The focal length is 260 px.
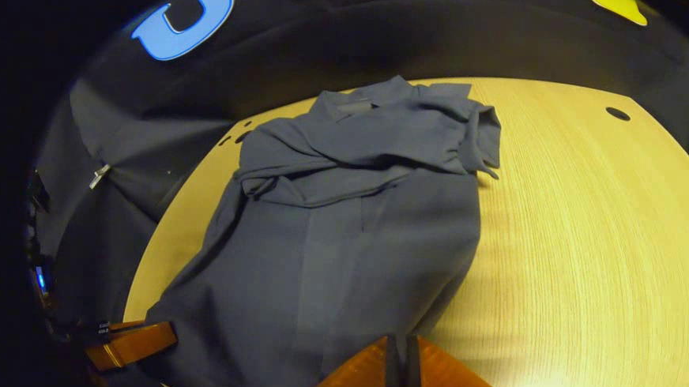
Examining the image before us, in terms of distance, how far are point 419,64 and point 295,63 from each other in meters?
0.267

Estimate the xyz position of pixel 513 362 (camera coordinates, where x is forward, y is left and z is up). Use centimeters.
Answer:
(11.8, -12.3, -14.4)

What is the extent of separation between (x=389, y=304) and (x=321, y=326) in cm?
7.1

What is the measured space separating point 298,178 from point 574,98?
0.538m

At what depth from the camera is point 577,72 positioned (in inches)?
11.96

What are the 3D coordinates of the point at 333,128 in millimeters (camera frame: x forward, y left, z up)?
(402, 22, 120)

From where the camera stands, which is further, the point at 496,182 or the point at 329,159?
the point at 329,159

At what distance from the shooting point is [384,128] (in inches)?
12.94

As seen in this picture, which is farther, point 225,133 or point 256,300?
point 225,133

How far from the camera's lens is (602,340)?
0.281 feet

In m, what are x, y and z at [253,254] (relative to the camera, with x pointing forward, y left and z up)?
(0.290, 0.116, -0.079)

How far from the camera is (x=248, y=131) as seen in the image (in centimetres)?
61.4

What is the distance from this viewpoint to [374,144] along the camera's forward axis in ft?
0.989

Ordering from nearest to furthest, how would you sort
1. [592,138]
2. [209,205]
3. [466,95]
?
[592,138] < [466,95] < [209,205]

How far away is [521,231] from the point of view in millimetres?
196

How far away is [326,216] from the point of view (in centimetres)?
28.9

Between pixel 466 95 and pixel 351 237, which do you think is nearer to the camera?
pixel 351 237

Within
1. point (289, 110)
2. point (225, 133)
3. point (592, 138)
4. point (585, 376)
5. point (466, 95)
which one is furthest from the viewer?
point (225, 133)

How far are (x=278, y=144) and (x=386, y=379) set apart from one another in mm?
387

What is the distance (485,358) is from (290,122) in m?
0.450

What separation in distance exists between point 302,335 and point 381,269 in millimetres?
105

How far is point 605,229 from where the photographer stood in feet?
0.492

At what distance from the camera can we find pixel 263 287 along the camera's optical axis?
0.829ft
